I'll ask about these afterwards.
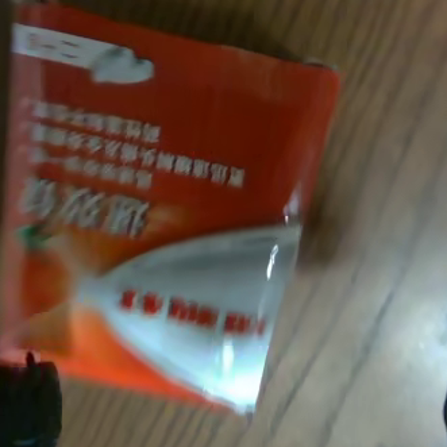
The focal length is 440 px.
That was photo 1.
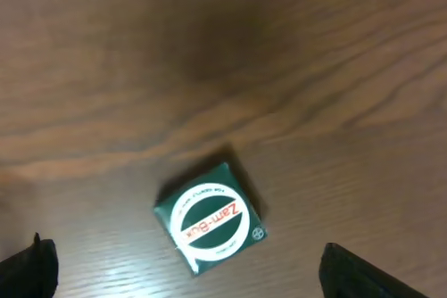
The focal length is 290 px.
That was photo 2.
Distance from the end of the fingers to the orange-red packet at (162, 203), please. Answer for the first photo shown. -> 47 mm.
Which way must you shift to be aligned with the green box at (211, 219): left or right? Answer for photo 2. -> Right.
